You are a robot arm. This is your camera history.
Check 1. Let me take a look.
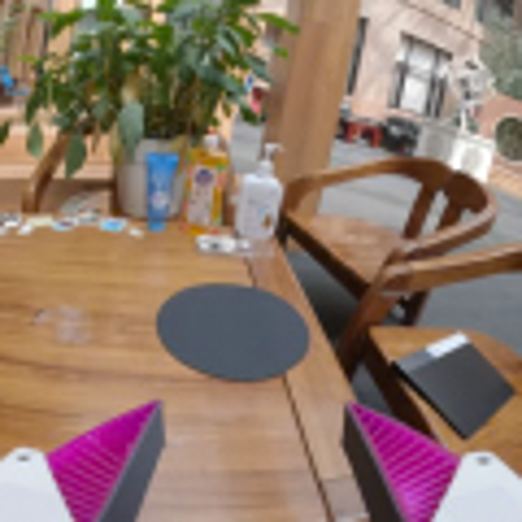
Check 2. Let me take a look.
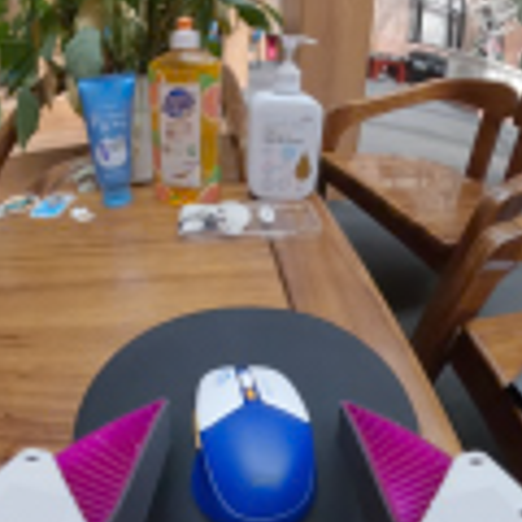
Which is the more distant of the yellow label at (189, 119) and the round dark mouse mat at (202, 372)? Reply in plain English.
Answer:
In this photo, of the yellow label at (189, 119) and the round dark mouse mat at (202, 372), the more distant one is the yellow label.
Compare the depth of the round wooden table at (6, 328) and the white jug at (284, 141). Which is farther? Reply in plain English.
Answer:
Checking the round wooden table at (6, 328) against the white jug at (284, 141), the farther from the camera turns out to be the white jug.
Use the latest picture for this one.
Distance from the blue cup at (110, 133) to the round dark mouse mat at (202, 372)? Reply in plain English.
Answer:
Measured in 3D, the distance from the round dark mouse mat at (202, 372) to the blue cup at (110, 133) is 299 millimetres.
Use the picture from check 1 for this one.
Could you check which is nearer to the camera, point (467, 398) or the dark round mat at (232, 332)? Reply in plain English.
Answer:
Comparing point (467, 398) with the dark round mat at (232, 332), the nearer to the camera is the dark round mat at (232, 332).
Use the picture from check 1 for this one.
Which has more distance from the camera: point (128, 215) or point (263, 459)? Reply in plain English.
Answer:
From the camera's viewpoint, the farther of point (263, 459) and point (128, 215) is point (128, 215).
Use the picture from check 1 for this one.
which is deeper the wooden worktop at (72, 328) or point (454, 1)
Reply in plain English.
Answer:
Between the wooden worktop at (72, 328) and point (454, 1), the more distant from the lens is point (454, 1).
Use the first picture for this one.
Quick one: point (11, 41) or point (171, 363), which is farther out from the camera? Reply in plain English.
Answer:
Depth comparison of point (171, 363) and point (11, 41): the farther is point (11, 41).
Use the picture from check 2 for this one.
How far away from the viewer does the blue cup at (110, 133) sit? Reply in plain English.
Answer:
The blue cup at (110, 133) has a depth from the camera of 396 millimetres.
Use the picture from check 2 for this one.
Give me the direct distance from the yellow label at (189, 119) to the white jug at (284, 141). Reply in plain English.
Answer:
The estimated distance from the white jug at (284, 141) to the yellow label at (189, 119) is 110 millimetres.
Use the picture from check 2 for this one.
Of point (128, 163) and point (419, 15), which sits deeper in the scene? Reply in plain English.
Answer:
Of point (128, 163) and point (419, 15), the more remote from the camera is point (419, 15).
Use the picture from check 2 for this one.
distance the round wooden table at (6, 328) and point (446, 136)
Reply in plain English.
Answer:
Going straight from the round wooden table at (6, 328) to point (446, 136) covers 3716 millimetres.
